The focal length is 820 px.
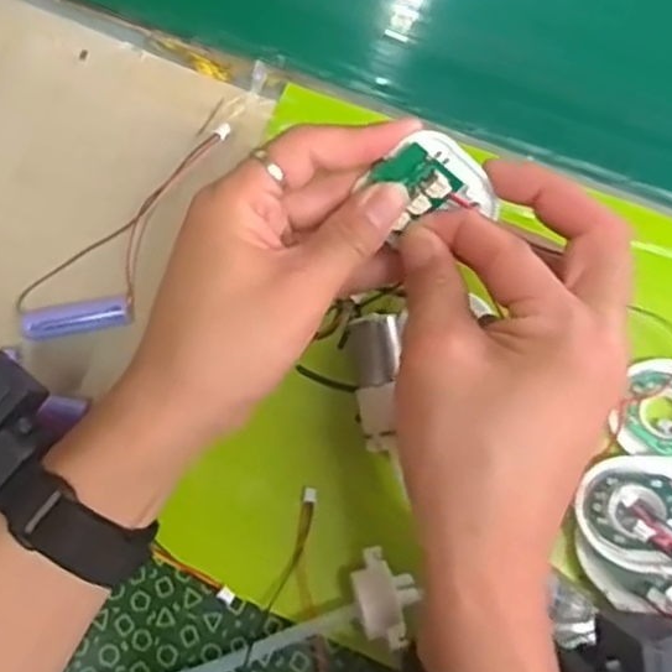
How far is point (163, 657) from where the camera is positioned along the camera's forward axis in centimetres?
36.8

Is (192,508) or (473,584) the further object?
(192,508)

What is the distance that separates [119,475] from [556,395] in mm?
155

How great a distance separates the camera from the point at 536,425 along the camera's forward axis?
0.28 meters

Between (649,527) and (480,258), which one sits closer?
(480,258)

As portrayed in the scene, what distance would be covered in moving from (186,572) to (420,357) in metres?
0.16

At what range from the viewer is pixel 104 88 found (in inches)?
15.74

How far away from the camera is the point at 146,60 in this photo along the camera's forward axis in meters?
0.41

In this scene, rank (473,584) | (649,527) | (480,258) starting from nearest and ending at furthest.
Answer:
(473,584), (480,258), (649,527)

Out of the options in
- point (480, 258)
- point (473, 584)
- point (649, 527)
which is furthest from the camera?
point (649, 527)

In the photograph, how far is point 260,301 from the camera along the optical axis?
298 millimetres

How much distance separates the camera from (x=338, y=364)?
15.59 inches

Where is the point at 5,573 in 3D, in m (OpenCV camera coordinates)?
(-0.122, 0.086, 0.300)

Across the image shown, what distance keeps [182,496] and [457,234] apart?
170mm

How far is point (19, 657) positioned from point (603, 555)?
0.783ft

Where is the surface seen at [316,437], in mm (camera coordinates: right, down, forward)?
(-11, 44, 383)

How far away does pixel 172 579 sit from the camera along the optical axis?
1.227 feet

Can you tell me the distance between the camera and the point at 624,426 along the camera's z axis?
15.49 inches

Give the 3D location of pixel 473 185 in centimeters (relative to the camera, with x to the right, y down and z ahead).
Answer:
(5.4, -6.2, 33.5)

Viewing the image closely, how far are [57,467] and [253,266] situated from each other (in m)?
0.10

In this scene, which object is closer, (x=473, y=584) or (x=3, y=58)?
(x=473, y=584)

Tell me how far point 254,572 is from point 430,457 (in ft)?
0.42

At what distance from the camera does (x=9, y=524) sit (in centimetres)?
30.4
